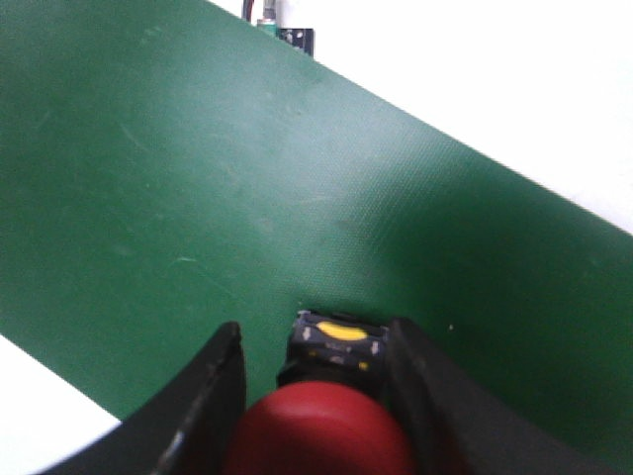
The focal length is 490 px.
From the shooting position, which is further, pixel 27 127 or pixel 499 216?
pixel 27 127

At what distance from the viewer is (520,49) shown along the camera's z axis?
0.709ft

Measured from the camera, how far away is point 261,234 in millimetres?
169

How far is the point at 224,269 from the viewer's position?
172 mm

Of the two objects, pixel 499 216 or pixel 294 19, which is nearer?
pixel 499 216

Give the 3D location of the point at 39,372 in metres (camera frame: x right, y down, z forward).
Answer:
(-0.151, 0.081, 0.271)

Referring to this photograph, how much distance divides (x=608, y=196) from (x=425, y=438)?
0.174 meters

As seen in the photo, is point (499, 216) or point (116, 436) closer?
point (116, 436)

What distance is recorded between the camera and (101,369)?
7.22 inches

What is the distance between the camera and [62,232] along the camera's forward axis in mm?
183

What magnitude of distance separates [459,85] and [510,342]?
0.120m

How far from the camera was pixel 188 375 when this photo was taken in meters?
0.088

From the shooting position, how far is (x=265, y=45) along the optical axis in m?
0.164

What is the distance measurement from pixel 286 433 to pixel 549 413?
0.350 ft

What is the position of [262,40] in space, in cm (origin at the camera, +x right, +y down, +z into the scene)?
(-1.7, -6.2, 16.4)

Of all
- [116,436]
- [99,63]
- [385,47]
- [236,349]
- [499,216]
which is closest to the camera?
[116,436]

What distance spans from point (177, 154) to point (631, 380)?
164 millimetres

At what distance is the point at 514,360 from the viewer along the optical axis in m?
0.156

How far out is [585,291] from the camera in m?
0.151

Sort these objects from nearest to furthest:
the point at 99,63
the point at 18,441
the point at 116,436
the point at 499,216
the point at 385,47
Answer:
the point at 116,436
the point at 499,216
the point at 99,63
the point at 385,47
the point at 18,441

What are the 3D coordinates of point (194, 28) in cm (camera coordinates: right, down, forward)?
(-4.1, -6.8, 16.9)

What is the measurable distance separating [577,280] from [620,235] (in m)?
0.018

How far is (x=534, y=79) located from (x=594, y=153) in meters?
0.041
